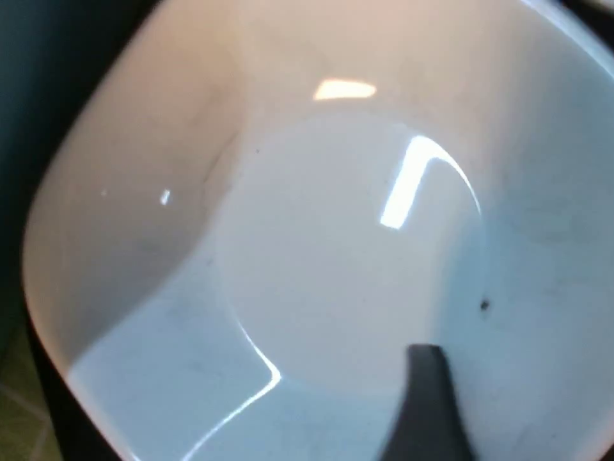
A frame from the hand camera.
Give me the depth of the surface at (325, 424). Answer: 13.0 cm
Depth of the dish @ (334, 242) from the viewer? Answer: 13.5 cm
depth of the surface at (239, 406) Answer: 13.5 cm
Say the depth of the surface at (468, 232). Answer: 12.6 cm
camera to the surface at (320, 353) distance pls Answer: 13.4 cm
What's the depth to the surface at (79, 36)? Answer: 14.3 cm
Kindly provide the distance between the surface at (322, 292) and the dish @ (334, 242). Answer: 1.2 cm
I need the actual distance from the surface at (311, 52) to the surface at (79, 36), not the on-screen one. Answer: 5.6 cm
